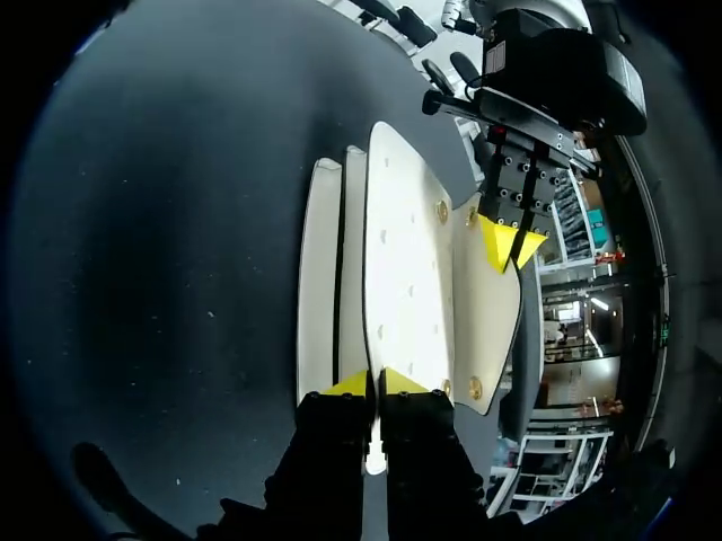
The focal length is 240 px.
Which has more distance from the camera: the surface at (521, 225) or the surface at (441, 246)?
The surface at (441, 246).
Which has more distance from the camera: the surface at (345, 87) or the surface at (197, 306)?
The surface at (345, 87).
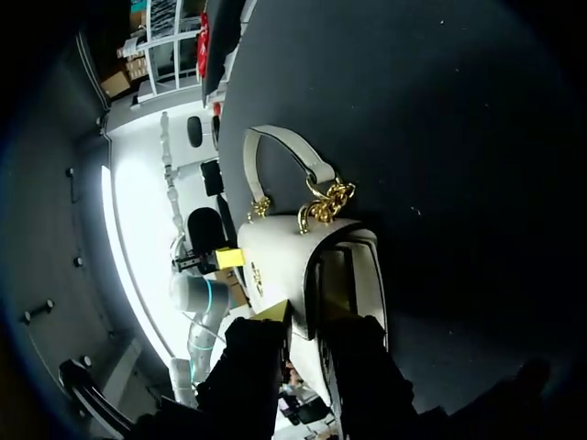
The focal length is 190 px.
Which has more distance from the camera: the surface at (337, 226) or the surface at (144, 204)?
The surface at (144, 204).
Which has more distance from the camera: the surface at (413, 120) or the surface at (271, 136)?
The surface at (271, 136).
